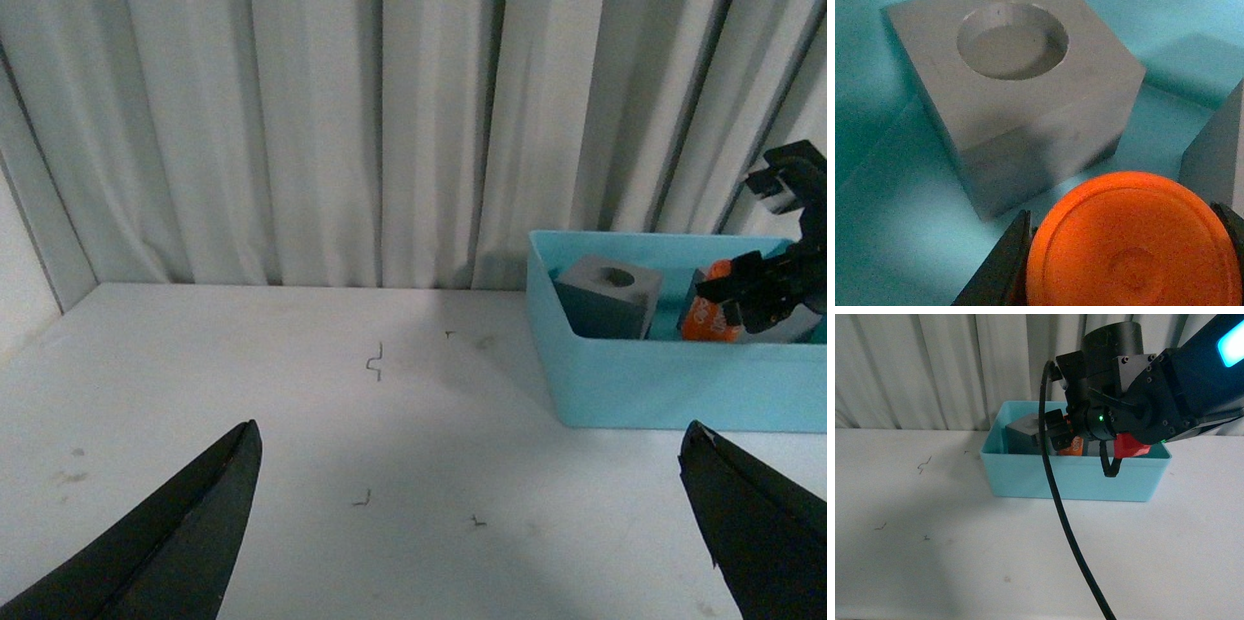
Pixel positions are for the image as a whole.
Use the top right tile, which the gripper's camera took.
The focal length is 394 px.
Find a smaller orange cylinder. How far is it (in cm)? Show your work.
Location: (1135, 265)
Edge pixels: (1027, 265), (1238, 265)
Apparent span = 1238 - 1027 = 211 px
True span ≈ 4.4 cm
Distance = focal length * true span / apparent span = 394 * 4.4 / 211 = 8.2 cm
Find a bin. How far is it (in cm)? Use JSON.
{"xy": [837, 84], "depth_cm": 18.3}
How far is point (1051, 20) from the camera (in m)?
0.192
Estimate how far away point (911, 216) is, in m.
0.212
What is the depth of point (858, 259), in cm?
19.6
